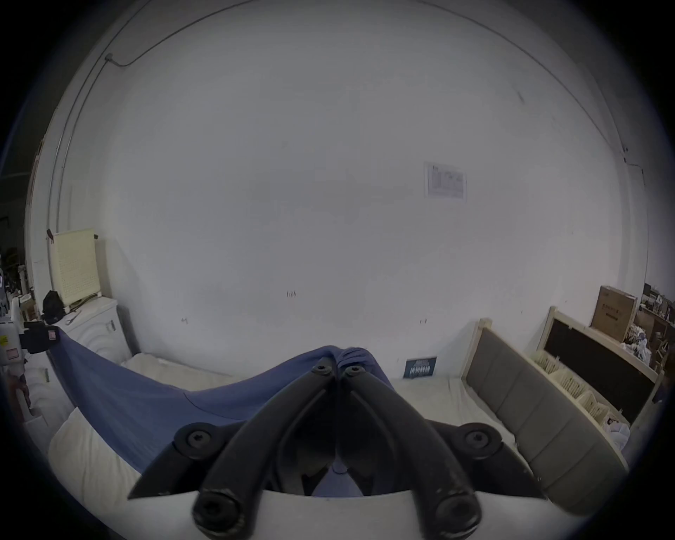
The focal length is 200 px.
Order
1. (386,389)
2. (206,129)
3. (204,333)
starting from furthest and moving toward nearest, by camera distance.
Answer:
(204,333)
(206,129)
(386,389)

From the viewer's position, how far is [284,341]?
885mm

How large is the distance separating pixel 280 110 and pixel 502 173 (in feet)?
3.70

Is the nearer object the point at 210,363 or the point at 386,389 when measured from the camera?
the point at 386,389

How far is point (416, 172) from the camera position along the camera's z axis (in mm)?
742

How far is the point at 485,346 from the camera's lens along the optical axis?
739 mm

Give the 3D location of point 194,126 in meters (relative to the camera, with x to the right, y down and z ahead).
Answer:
(-0.729, -0.734, 0.669)

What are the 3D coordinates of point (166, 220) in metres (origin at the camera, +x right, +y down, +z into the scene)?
(-0.887, -0.259, 0.768)

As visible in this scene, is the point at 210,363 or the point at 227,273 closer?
the point at 227,273

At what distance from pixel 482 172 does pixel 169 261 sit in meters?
1.65

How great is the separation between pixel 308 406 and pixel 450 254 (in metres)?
0.92

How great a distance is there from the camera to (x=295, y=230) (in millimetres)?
791

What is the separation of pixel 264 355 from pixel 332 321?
394 mm

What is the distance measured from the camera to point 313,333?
0.88 meters

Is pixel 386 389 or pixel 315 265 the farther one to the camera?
pixel 315 265

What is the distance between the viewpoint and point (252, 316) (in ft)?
2.83

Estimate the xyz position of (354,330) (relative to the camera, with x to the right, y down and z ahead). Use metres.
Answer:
(0.079, 0.272, 0.876)

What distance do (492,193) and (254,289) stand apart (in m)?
1.23

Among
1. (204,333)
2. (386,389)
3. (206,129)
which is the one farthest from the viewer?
(204,333)

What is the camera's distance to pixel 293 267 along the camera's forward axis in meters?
0.82

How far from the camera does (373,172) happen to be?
2.443ft

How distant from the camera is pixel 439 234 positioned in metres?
0.80

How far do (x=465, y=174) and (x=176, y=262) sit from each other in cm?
148.5
